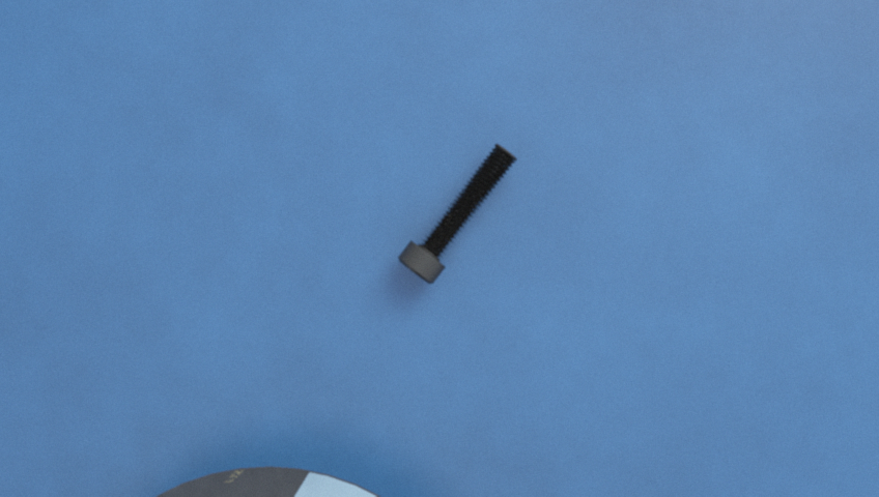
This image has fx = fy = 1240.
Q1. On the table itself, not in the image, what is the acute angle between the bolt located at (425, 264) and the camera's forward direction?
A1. 37°

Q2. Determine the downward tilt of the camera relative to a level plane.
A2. 89°

